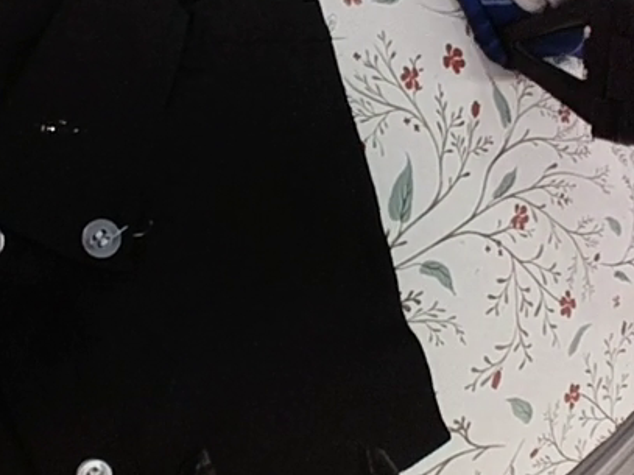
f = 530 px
**Question:** Determine whether the surface at (161,148) is located at a distance greater than 2.9 inches from the camera. Reply YES or NO.
**Answer:** YES

**Question:** From the camera's point of view, is the surface at (250,438) or the surface at (45,401) farther away?
**Answer:** the surface at (250,438)

**Question:** Tell me how far into the scene the black collared shirt @ (103,226) sits, measured from the camera. Give it in inches.
**Answer:** ~5.8 inches

